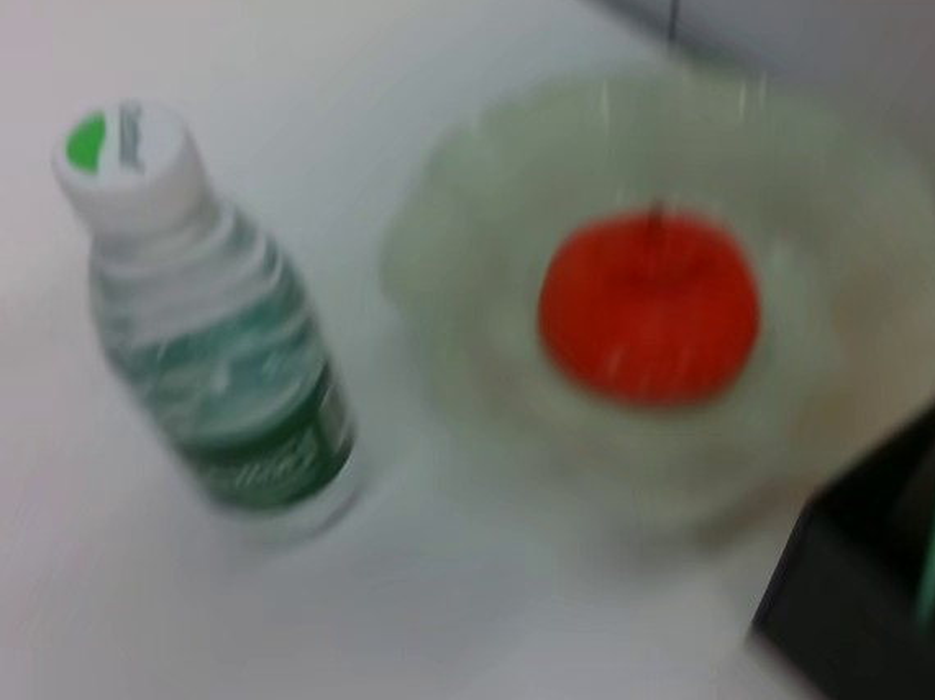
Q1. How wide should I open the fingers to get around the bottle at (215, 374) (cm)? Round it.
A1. 6 centimeters.

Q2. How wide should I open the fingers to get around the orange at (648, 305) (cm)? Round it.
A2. 8 centimeters.

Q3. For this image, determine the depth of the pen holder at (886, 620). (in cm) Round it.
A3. 25 centimeters.

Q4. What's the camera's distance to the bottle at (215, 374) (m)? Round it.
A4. 0.27 meters.

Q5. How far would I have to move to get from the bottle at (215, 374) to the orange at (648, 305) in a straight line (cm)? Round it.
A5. 15 centimeters.

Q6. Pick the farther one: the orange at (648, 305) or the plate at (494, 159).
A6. The plate.

